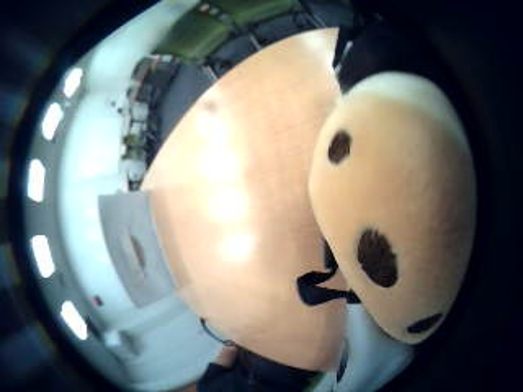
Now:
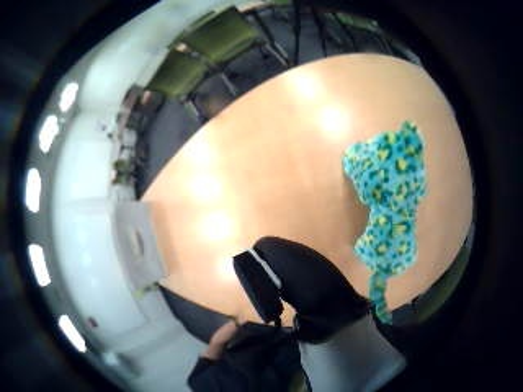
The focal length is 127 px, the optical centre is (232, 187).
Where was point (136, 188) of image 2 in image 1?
[147, 162]
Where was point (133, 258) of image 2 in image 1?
[138, 277]
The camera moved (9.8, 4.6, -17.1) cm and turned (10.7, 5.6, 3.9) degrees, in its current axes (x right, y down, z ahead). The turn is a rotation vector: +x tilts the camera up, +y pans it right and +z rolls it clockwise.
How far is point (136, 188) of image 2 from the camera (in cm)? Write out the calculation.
Same point in image 1: (147, 162)
Lens distortion: too large to triangulate
Depth by eye ~ 247.3 cm
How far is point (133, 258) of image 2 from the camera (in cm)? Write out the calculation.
Same point in image 1: (138, 277)
Lens distortion: too large to triangulate
Depth by eye ~ 33.7 cm
